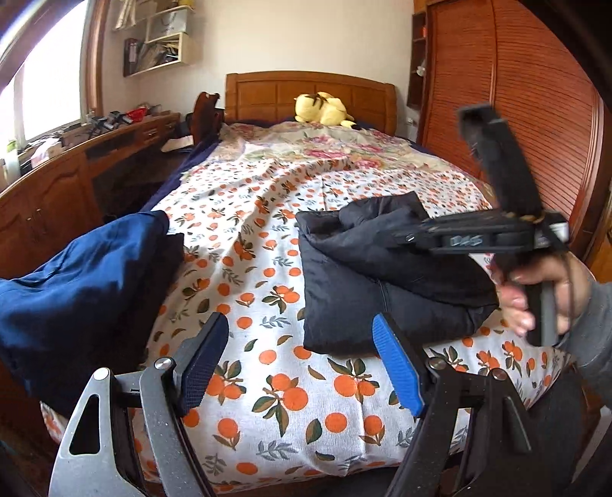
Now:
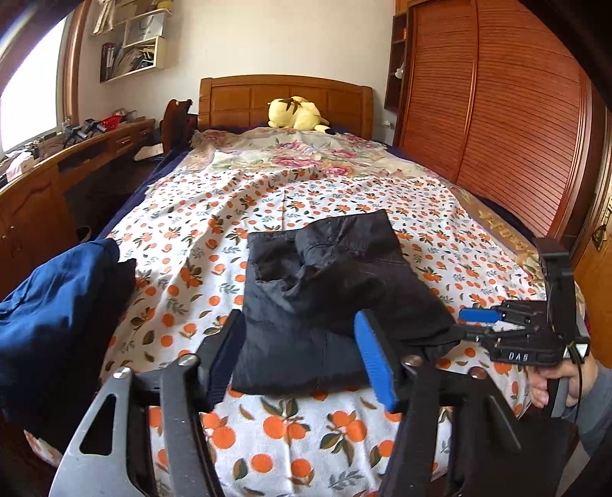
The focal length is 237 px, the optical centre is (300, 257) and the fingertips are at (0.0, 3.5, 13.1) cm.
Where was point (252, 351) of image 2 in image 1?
[322, 310]
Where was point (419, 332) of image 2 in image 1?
[461, 294]
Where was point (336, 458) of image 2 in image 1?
[403, 413]
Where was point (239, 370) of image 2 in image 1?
[311, 328]
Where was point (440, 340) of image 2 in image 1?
[481, 302]
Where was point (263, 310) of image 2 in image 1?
[327, 272]
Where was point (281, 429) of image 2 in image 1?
[352, 386]
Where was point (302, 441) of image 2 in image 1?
[373, 398]
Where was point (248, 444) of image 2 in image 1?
[321, 404]
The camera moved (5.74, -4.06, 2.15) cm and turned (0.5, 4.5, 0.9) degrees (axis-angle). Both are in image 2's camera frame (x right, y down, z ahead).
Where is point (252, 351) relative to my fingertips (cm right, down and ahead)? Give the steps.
Same point in image 1: (322, 310)
Lens distortion: too large to triangulate
Depth ≈ 23.1 cm
Right of the camera ≈ -5.1 cm
Down from the camera ≈ 9.9 cm
Offset = (right, down, depth) - fingertips = (-5.1, 9.9, 23.1) - (0.0, 3.5, 13.1) = (-5.1, 6.4, 10.0) cm
Is that point where the fingertips would close? no
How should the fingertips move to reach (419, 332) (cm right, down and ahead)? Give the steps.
Same point in image 1: (461, 294)
Lens distortion: too large to triangulate
Depth ≈ 25.0 cm
Right of the camera ≈ 14.3 cm
Down from the camera ≈ 9.1 cm
Offset = (right, down, depth) - fingertips = (14.3, 9.1, 25.0) - (0.0, 3.5, 13.1) = (14.3, 5.6, 11.9) cm
Is that point where the fingertips would close? no
